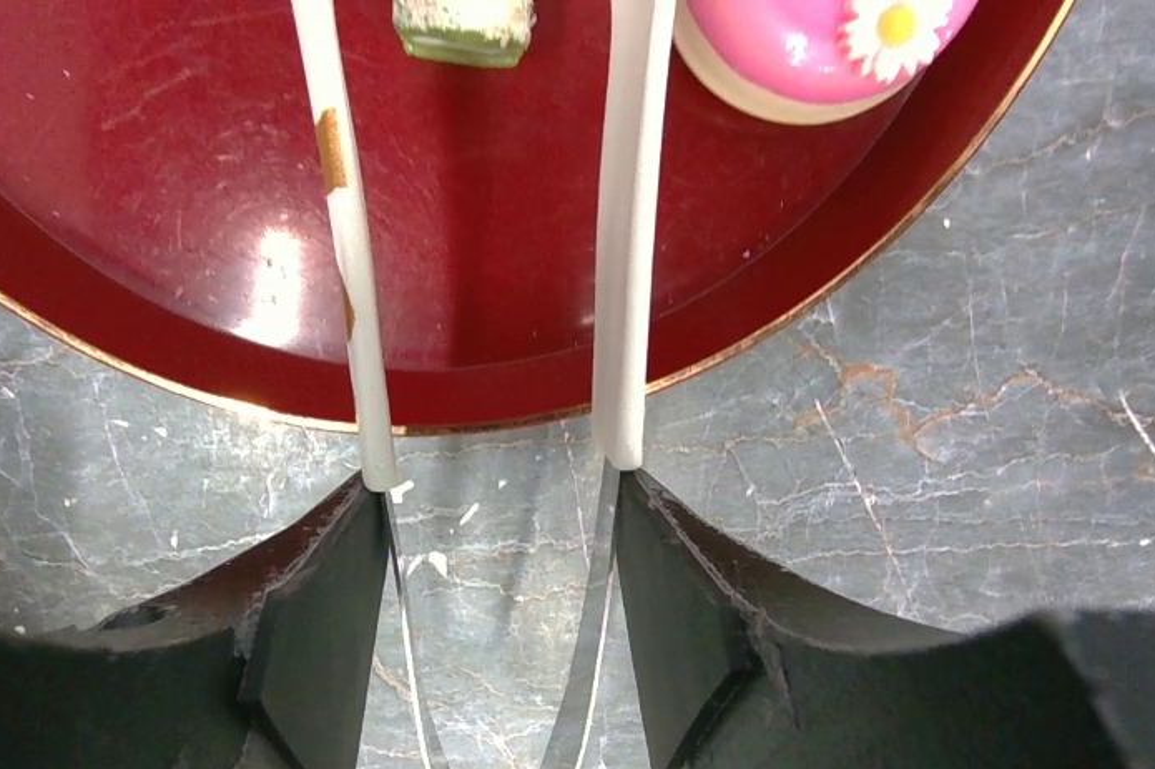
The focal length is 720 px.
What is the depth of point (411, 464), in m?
0.201
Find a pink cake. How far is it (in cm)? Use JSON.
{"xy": [805, 62], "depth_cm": 14.5}
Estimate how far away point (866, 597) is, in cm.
21.8
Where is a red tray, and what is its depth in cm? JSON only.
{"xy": [75, 133], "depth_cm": 17.2}
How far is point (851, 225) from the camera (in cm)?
17.0
